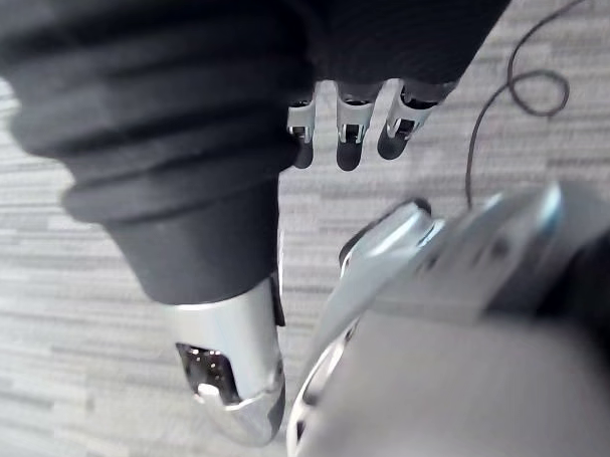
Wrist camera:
The camera's distance to the spot at pixel x=520, y=83 comes out to 51.9 cm.
The range offset of the spot at pixel x=355, y=163 beyond the spot at pixel x=598, y=422 is 16.3 cm.
Of the spot at pixel x=93, y=298 and the spot at pixel x=557, y=63, the camera is closer to the spot at pixel x=557, y=63.
In this image, the depth of the spot at pixel x=290, y=259 is roughly 60.3 cm.
The estimated depth of the spot at pixel x=519, y=354 from the camera is 7.6 cm.
Between the spot at pixel x=93, y=298 and the spot at pixel x=520, y=83, the distance is 97.5 cm.
